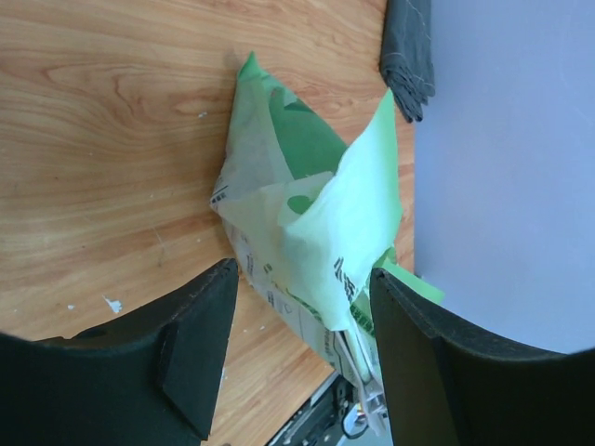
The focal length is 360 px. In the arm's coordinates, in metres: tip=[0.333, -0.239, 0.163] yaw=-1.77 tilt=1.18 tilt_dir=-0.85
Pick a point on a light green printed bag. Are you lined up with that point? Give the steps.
Light green printed bag: pixel (316, 215)
Where the gripper would land if lowered vertically: (107, 243)
Gap right in the picture ≈ 0.015 m
Gap up in the picture ≈ 0.022 m
Picture right, in the arm's axes = (cos(yaw), sin(yaw)) = (cos(-1.77), sin(-1.77)) = (-0.198, -0.980)
Picture up, in the arm's axes = (-sin(yaw), cos(yaw)) = (0.980, -0.198)
Move = gap right × picture right + gap up × picture up = 0.015 × (-0.198, -0.980) + 0.022 × (0.980, -0.198) = (0.019, -0.019) m
Goal = tip + move = (0.333, -0.239) + (0.019, -0.019) = (0.352, -0.258) m
Length of the move = √(0.019² + (-0.019)²) = 0.027 m
Lined up (within 0.02 m)? 0.027 ≥ 0.02, so no
